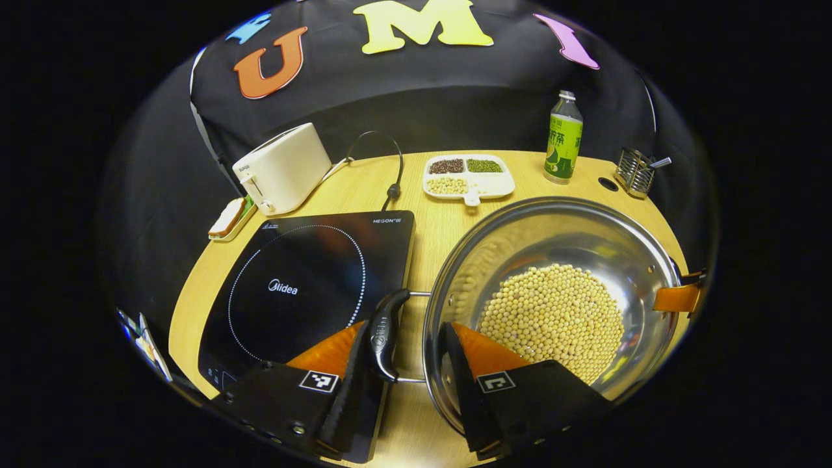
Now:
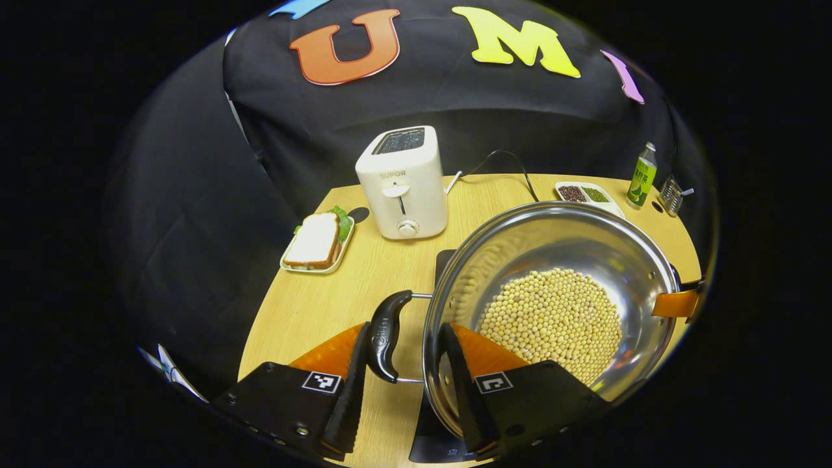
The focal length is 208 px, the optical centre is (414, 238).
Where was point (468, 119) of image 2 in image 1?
[360, 108]
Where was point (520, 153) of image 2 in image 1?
[419, 134]
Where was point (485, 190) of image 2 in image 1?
[359, 172]
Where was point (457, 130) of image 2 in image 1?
[352, 120]
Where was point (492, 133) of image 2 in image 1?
[384, 118]
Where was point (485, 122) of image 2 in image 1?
[376, 109]
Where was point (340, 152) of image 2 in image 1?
hidden
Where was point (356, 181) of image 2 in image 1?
hidden
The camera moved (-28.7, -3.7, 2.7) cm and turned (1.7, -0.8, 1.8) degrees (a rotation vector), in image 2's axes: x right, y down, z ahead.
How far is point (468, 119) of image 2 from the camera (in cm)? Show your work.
Match in image 1: (360, 108)
Lens distortion: too large to triangulate
Depth ≈ 43.0 cm
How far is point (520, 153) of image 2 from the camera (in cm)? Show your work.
Match in image 1: (419, 134)
Lens distortion: too large to triangulate
Depth ≈ 48.5 cm
